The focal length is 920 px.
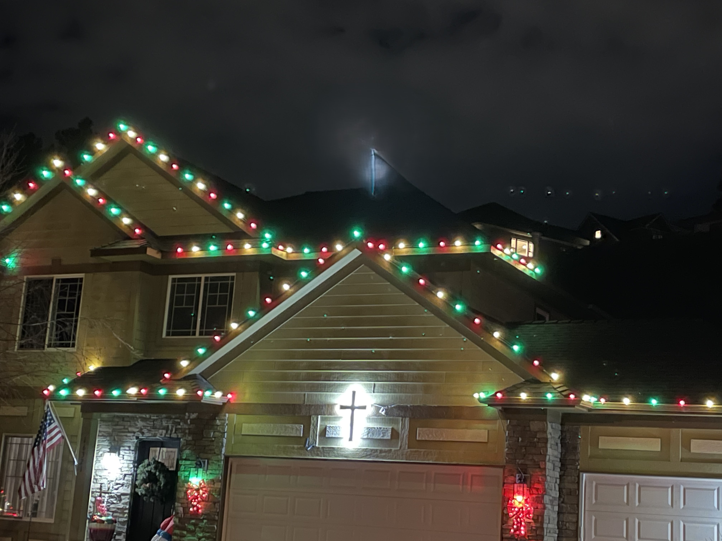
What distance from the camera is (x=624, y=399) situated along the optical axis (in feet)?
40.8

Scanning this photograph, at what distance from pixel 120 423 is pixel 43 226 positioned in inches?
185

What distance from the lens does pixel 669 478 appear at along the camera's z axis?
12.6 meters

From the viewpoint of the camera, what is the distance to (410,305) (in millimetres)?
14289

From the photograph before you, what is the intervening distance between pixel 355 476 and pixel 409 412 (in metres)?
1.34

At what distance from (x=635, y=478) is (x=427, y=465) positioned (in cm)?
297

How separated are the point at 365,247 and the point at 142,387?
4.31 meters

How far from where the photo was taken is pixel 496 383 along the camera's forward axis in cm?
1341

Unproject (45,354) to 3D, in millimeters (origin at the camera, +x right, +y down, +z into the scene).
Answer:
(-6062, 1616, 17766)

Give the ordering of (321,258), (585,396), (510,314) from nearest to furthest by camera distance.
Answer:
(585,396) → (321,258) → (510,314)

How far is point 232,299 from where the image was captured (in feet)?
56.5

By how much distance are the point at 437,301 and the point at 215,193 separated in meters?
5.82

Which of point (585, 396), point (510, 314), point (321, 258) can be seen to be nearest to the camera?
point (585, 396)

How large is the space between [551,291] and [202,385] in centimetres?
803

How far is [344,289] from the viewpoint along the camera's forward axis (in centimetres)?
1475

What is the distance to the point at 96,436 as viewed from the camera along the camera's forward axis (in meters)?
16.5

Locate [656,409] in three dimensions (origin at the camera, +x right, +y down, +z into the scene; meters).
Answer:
(3.92, 1.84, 12.26)

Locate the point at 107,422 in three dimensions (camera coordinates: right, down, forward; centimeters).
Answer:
(-453, 273, 1655)

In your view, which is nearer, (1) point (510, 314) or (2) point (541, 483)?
(2) point (541, 483)

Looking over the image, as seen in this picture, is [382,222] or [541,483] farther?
[382,222]

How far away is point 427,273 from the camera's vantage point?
1683 cm

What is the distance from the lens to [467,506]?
13320 millimetres

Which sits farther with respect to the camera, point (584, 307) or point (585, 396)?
point (584, 307)
